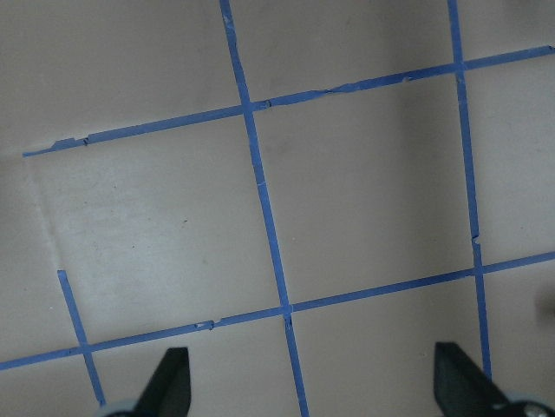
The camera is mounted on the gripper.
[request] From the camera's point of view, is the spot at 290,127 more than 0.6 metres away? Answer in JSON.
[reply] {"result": false}
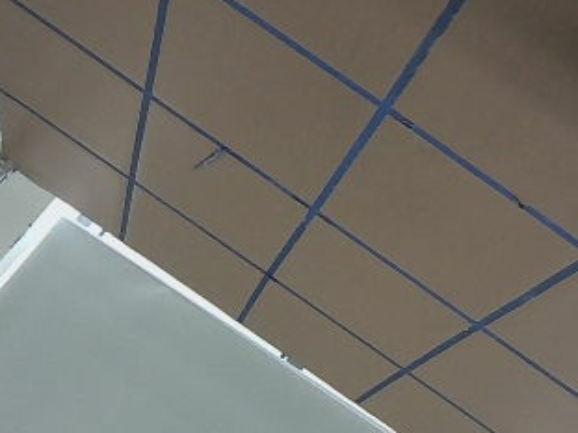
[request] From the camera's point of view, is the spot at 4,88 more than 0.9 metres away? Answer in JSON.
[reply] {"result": true}
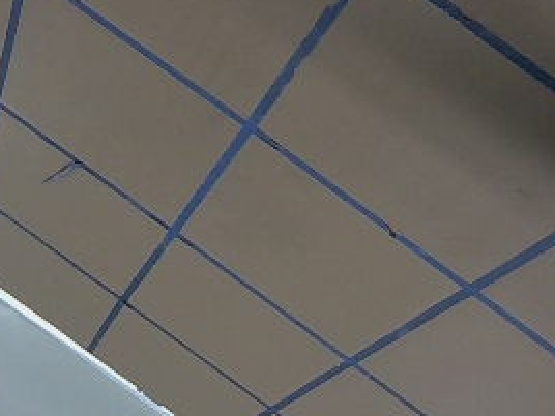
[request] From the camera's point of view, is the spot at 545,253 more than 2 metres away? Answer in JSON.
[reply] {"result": false}
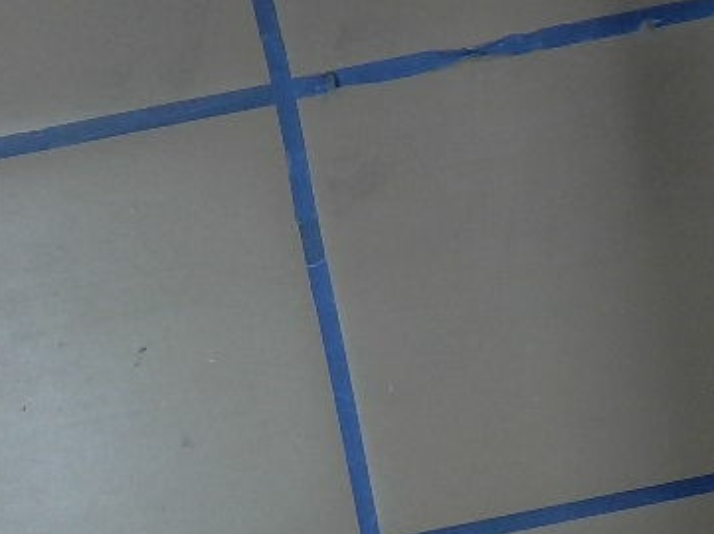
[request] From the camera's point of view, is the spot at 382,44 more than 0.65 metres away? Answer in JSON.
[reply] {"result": false}
